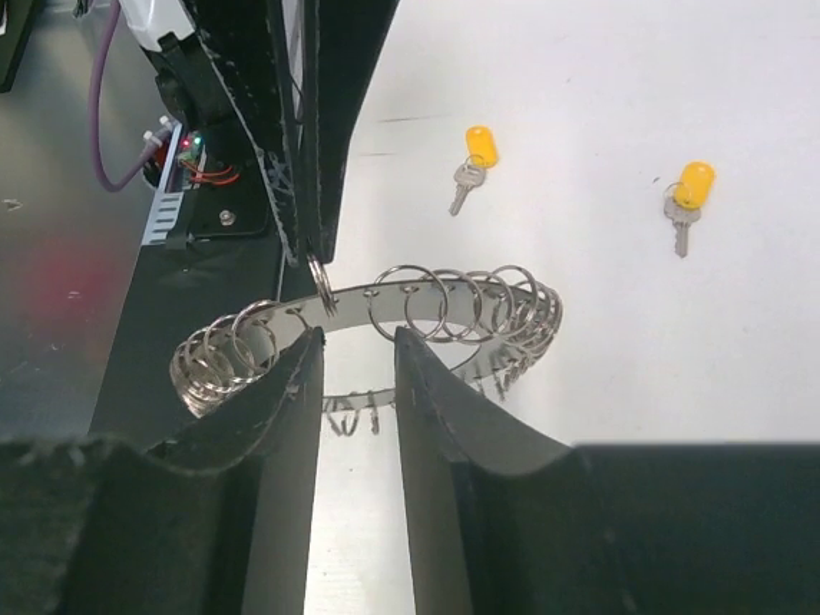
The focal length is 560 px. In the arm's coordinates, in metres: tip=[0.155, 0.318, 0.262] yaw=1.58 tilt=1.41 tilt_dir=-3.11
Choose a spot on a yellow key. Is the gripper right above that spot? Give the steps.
Yellow key: at (480, 142)
Spot straight below the gripper: (416, 495)
Error right in the picture ≈ 0.072 m
Error up in the picture ≈ 0.286 m
Picture right, in the arm's axes = (cos(yaw), sin(yaw)) = (cos(1.58), sin(1.58)) = (-0.009, 1.000)
Picture up, in the arm's axes = (-sin(yaw), cos(yaw)) = (-1.000, -0.009)
Move = error right · picture right + error up · picture up = 0.072 · (-0.009, 1.000) + 0.286 · (-1.000, -0.009) = (-0.287, 0.069) m
Target = tip + move = (0.155, 0.318) + (-0.287, 0.069) = (-0.132, 0.387) m
Length of the move = √((-0.287)² + 0.069²) = 0.295 m
Lined up (within 0.02 m)? 0.295 ≥ 0.02, so no
